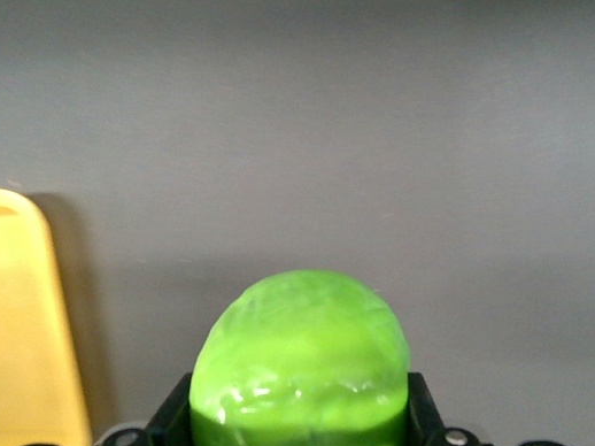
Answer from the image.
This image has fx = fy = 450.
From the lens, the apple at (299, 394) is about 4.9in away.
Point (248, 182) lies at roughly 14.4in from the camera.
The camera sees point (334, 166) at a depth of 13.9in.
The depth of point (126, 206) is 15.2in.
